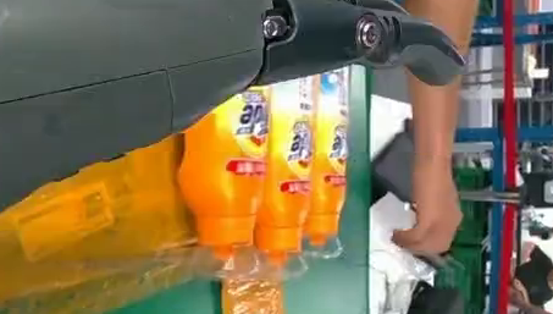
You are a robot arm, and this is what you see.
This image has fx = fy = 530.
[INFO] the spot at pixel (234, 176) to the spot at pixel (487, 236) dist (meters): 2.144
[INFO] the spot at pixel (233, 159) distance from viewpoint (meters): 0.449
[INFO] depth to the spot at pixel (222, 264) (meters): 0.515
